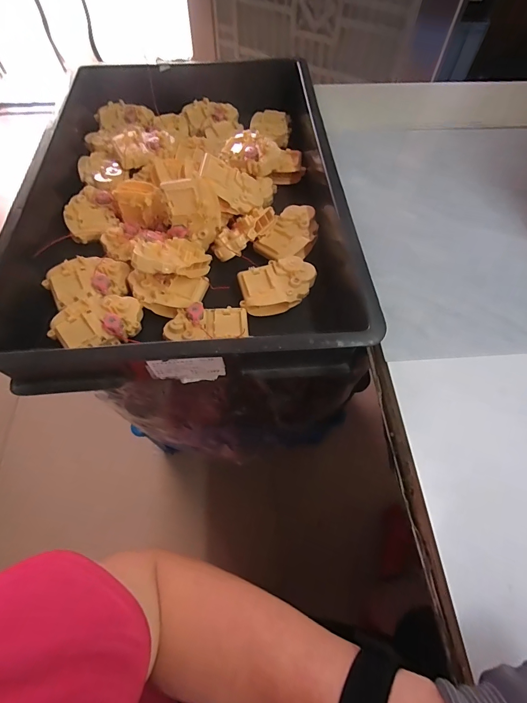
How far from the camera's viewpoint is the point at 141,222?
0.499 meters

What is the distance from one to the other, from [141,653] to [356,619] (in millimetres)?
631

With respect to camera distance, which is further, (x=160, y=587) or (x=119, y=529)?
(x=119, y=529)

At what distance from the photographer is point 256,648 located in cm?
21.4

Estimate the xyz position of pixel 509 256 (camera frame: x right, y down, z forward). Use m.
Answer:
(0.302, -0.117, 0.434)

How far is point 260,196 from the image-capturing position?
20.43 inches

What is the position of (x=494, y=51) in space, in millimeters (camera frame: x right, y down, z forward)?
(1302, -1695, 1992)

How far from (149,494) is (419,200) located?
0.956 metres

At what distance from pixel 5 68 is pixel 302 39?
5.484ft

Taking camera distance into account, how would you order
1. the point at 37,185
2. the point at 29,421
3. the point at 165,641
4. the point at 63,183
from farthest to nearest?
the point at 29,421
the point at 63,183
the point at 37,185
the point at 165,641

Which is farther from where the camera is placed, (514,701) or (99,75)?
(99,75)

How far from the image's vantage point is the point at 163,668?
230 mm

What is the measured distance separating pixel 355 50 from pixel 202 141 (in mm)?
1315

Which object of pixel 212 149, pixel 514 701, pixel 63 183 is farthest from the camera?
pixel 212 149

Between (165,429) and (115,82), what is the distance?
2.070ft

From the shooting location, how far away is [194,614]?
235mm

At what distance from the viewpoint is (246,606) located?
0.233 meters

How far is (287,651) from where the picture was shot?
0.683 feet

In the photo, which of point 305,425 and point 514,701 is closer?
point 514,701

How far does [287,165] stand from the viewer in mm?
557

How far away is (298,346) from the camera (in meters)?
0.336

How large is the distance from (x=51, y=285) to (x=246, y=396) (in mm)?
285

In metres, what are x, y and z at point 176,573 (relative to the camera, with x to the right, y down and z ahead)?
(-0.063, 0.161, 0.257)
